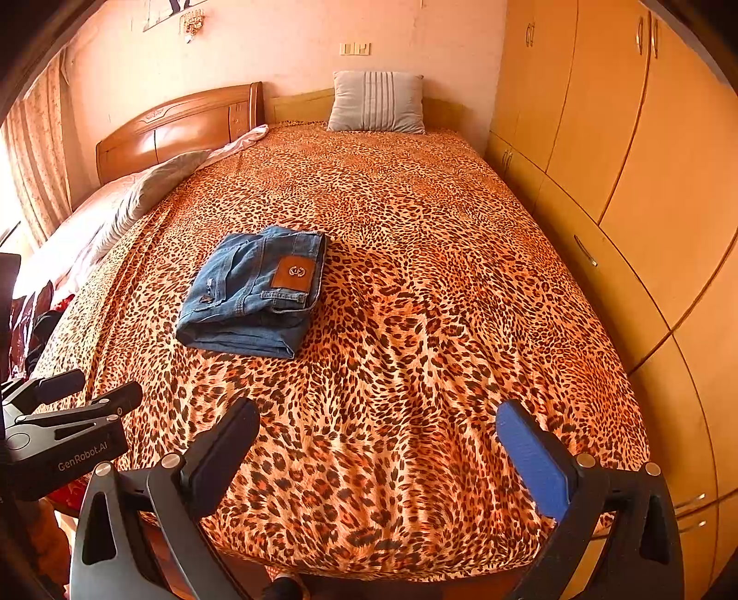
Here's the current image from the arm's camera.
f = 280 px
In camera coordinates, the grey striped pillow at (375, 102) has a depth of 123.1cm.
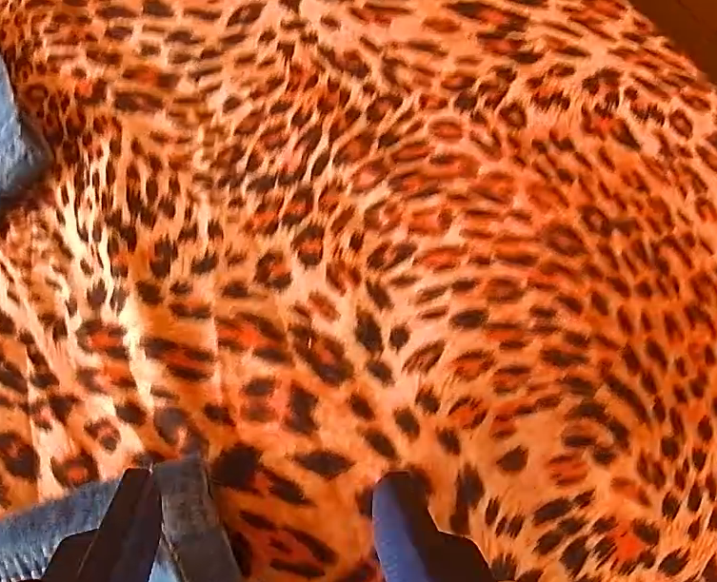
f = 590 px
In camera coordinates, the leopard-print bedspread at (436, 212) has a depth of 18.2cm.
